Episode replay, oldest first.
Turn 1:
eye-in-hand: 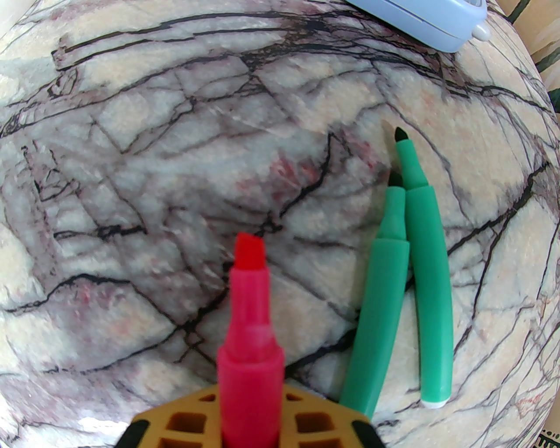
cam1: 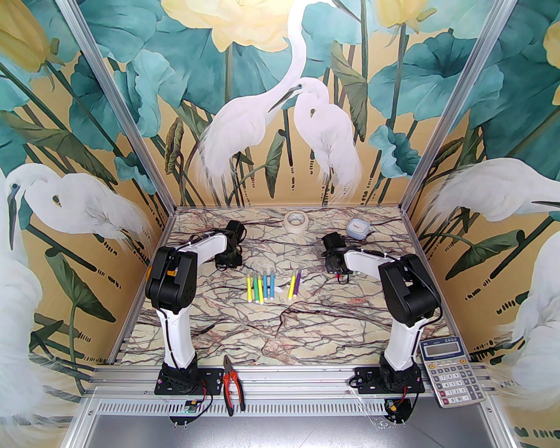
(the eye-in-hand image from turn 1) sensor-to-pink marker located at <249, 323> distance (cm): 5.8
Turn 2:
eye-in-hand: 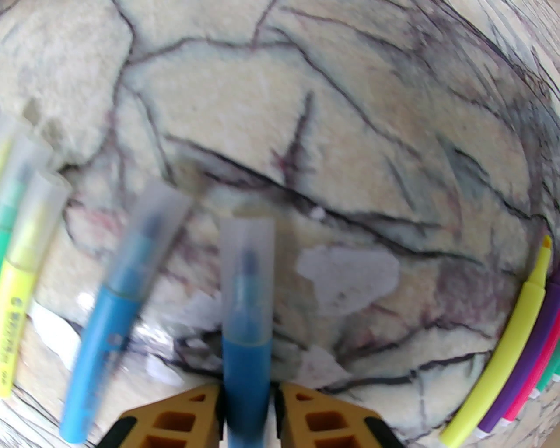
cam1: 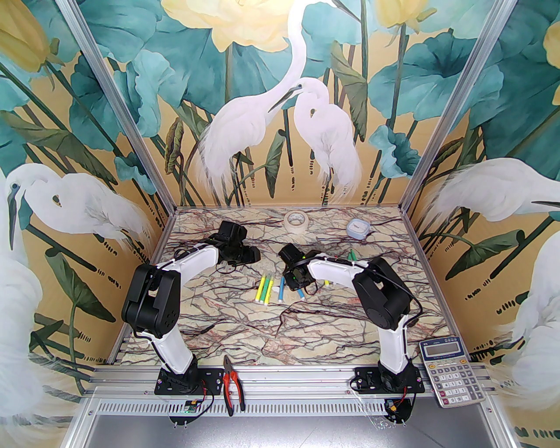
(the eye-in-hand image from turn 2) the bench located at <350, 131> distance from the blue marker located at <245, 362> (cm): 7.7
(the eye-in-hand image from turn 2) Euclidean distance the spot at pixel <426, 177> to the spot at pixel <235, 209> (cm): 6.7
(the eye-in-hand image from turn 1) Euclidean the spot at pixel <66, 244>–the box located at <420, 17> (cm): 18.1
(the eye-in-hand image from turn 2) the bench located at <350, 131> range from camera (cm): 8.7
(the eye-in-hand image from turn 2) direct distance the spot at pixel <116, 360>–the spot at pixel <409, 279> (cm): 11.1
